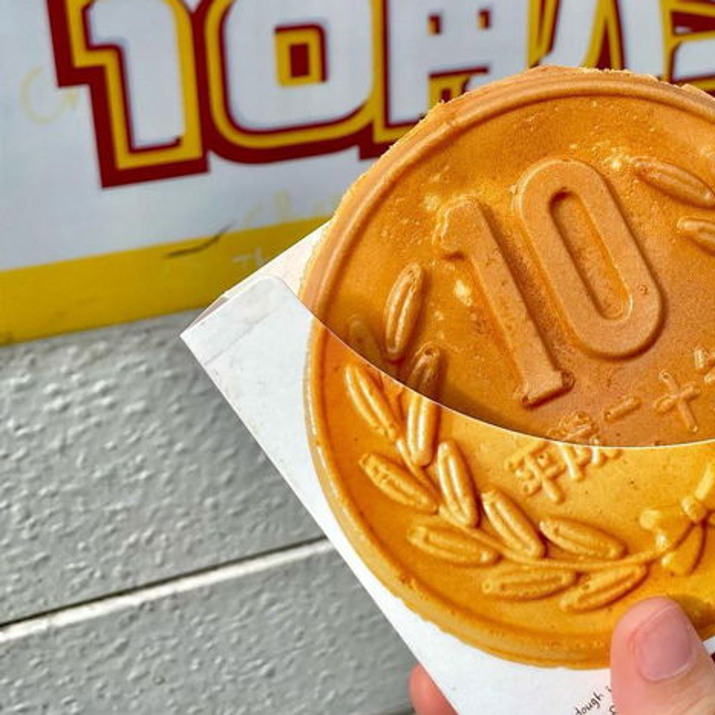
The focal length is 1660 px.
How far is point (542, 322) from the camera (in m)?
0.30
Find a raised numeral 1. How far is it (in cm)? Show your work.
Position in the image: (502, 299)
Edges: (453, 202), (551, 397)
Size in pixels = √((551 − 453)² + (397 − 202)²) = 218 px
Real size ≈ 3.8 cm
Distance = focal length × real size / size in pixels = 1660 × 3.8 / 218 = 28.9 cm
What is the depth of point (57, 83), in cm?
32.3
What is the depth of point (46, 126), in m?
0.33
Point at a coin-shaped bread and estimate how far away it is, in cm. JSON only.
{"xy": [587, 363], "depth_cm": 29.9}
